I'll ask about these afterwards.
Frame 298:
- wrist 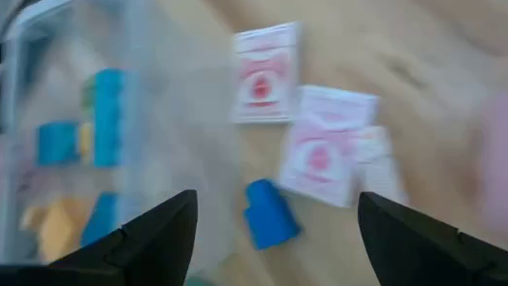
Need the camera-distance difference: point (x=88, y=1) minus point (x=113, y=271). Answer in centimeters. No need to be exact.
Point (x=88, y=1) is 20 centimetres farther back.

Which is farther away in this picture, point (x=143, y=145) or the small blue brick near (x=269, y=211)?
That's point (x=143, y=145).

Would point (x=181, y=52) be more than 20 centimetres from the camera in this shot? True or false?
true

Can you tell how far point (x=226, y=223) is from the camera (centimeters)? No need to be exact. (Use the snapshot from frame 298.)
Estimated at 33 centimetres.

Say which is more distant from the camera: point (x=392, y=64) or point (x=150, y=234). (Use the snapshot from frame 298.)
Point (x=392, y=64) is further.

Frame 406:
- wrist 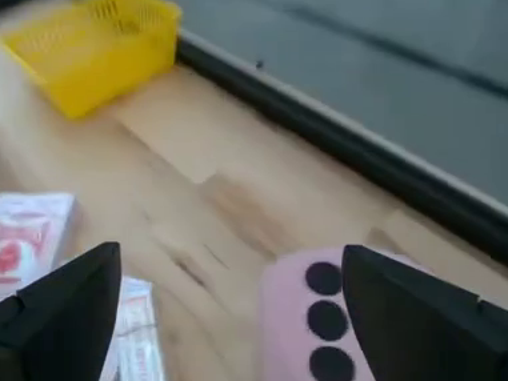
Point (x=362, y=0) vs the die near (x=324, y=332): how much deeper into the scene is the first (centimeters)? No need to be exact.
Around 209 centimetres deeper.

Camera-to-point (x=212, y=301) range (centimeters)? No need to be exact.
It's about 28 centimetres away.

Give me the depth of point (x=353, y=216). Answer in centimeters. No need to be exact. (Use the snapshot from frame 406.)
Estimated at 32 centimetres.

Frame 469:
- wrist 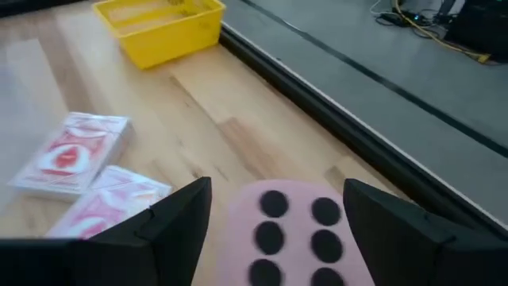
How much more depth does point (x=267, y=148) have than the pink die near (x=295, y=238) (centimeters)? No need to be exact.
by 6 centimetres

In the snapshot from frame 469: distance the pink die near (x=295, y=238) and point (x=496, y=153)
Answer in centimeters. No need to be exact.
Close to 174 centimetres.

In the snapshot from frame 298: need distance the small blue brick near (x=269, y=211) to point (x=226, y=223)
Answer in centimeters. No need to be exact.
Just about 8 centimetres.

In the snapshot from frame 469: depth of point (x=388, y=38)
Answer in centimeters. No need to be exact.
Somewhere near 220 centimetres.

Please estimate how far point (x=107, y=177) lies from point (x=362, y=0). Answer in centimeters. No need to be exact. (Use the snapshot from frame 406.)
About 225 centimetres apart.

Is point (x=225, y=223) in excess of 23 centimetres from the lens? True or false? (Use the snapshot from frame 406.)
true

